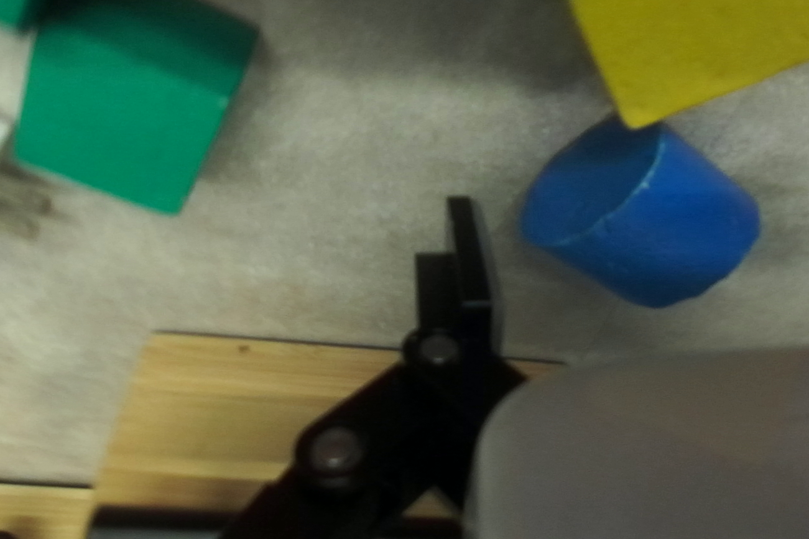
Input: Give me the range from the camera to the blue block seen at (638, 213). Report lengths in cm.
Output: 14.9 cm.
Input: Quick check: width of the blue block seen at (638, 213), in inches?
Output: 2.0 in.
